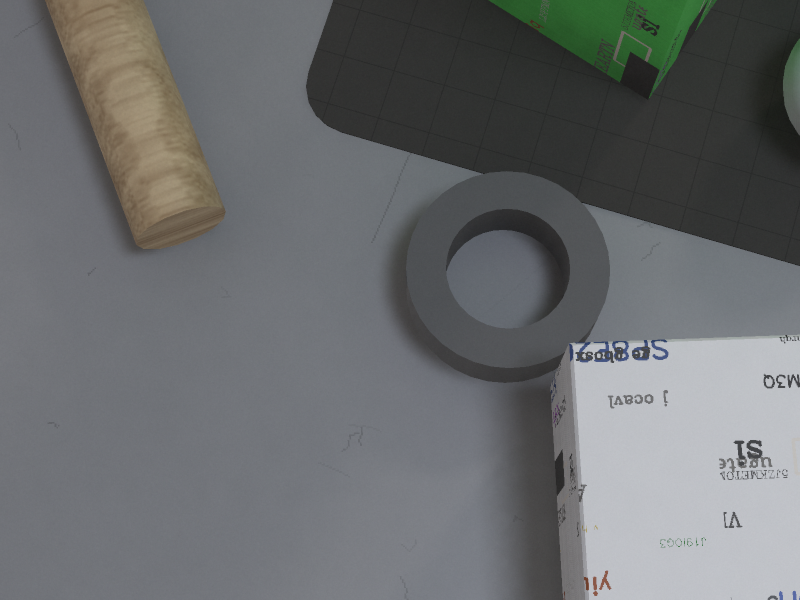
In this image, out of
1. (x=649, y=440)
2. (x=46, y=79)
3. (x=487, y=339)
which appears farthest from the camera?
(x=46, y=79)

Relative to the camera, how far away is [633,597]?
0.362 m

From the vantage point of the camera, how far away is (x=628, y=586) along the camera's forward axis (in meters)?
0.362

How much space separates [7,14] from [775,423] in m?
0.240

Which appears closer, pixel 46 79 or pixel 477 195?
pixel 477 195

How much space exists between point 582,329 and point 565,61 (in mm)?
83

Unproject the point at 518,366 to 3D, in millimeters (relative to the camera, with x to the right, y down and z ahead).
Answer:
(30, 17, 410)

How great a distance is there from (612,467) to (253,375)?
10.8 centimetres

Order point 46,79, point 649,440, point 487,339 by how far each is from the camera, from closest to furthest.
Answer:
point 649,440, point 487,339, point 46,79

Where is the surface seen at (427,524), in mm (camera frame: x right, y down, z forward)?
(7, 58, 419)

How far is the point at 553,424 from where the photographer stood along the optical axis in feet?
1.383

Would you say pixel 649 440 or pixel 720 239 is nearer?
pixel 649 440

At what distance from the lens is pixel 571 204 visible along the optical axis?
0.421 m

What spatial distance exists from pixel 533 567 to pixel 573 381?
2.58 inches

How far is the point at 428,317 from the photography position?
1.356 feet

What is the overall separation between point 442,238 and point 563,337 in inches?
1.59

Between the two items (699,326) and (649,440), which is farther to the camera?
(699,326)

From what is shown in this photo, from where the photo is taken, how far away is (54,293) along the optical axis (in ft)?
1.427

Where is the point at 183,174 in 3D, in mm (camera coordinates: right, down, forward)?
(-56, -32, 418)

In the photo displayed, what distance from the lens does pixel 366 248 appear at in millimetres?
438

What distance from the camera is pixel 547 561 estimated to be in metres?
0.417

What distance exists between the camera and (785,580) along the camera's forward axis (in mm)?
363
